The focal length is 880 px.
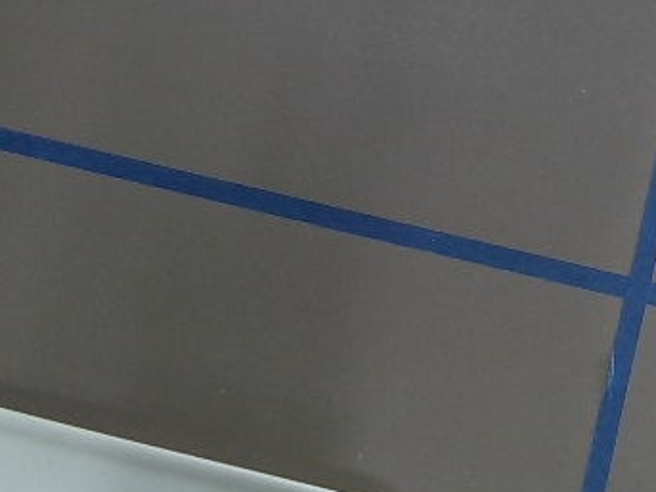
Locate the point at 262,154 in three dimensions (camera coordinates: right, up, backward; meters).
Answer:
(-0.028, 0.040, -0.392)

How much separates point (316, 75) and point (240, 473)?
6.93 inches

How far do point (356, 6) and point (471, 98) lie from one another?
0.066m

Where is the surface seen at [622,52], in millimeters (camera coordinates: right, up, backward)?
(131, 86, -387)

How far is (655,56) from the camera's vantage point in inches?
15.19

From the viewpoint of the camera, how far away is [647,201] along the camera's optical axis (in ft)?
1.250

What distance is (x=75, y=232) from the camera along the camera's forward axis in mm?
393

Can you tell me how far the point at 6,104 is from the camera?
0.399m

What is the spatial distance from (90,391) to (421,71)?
20.0cm

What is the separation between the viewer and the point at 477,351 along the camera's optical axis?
380 millimetres

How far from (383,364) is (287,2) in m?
0.166

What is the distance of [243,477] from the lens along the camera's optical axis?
378mm

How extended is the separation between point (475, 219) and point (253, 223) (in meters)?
0.097

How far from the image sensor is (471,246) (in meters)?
0.384

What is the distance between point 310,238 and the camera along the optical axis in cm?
38.8

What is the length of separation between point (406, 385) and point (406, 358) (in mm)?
12

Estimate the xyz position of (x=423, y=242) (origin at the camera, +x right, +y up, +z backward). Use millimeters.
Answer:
(42, 2, -385)

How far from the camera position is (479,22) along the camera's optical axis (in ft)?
1.284
